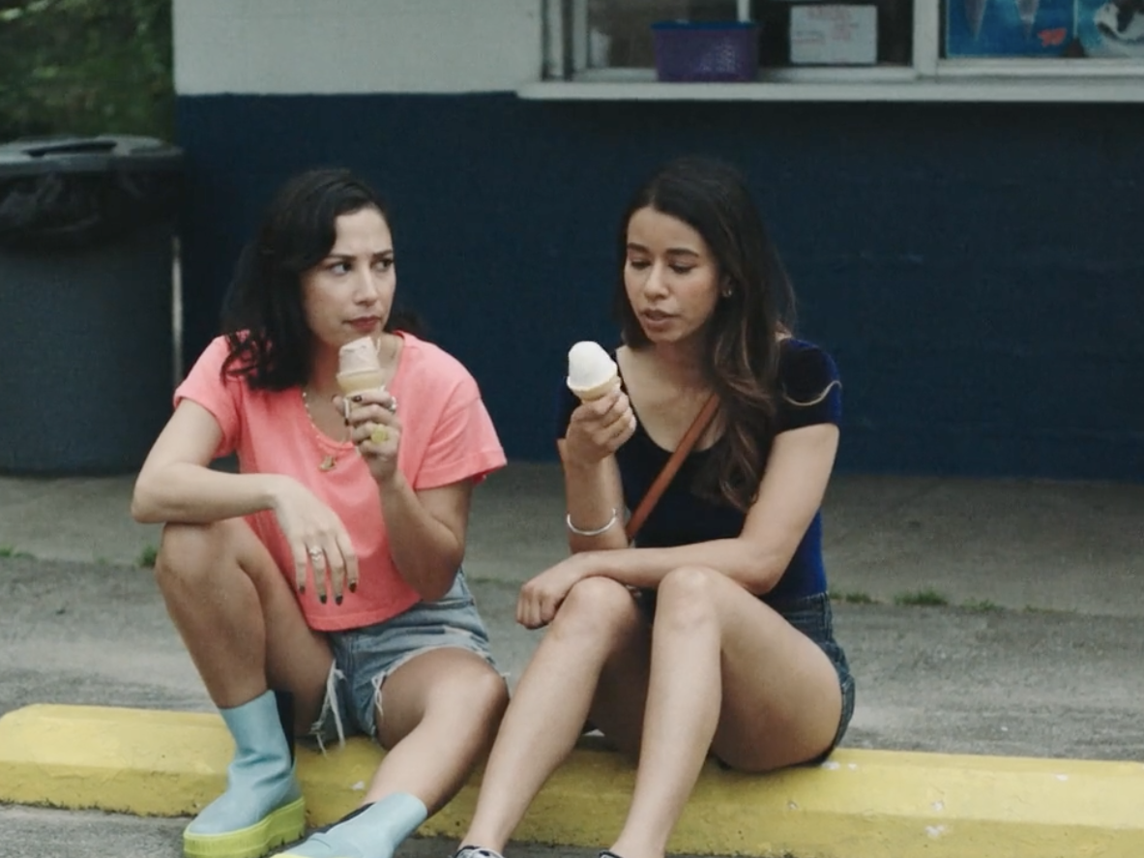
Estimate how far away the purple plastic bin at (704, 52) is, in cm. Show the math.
Endpoints: (652, 52), (758, 52)
Real size ≈ 33.3 cm
Size in pixels = 758 − 652 = 106 px
Focal length ≈ 2750 px
Distance = focal length × real size ÷ size in pixels = 2750 × 33.3 ÷ 106 = 863.9 cm
